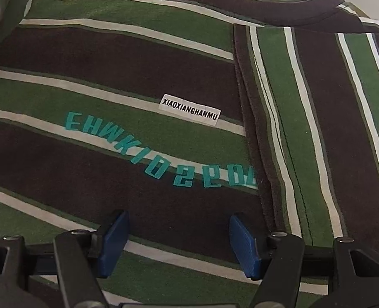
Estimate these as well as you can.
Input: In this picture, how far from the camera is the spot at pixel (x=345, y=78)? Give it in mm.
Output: 205
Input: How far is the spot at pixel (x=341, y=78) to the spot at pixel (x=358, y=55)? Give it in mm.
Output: 31
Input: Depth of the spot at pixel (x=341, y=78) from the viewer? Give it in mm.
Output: 205
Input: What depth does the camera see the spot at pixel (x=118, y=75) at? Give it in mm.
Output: 198
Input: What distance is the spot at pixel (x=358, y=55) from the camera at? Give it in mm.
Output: 210
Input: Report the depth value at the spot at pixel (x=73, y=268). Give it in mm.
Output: 73
